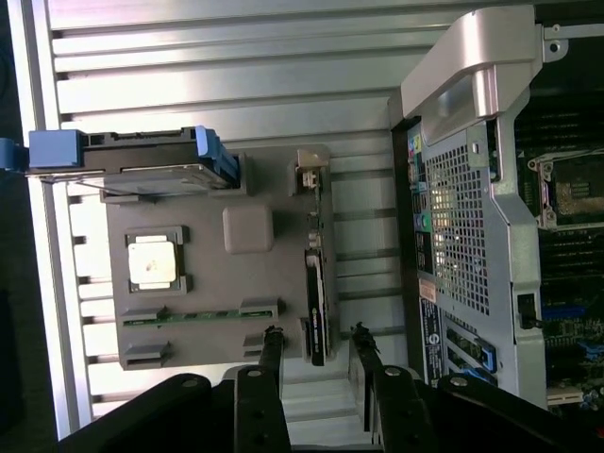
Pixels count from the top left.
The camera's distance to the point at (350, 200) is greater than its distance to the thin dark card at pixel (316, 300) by 0.080 m.
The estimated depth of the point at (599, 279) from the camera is 0.359 m.
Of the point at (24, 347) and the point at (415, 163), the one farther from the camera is the point at (24, 347).
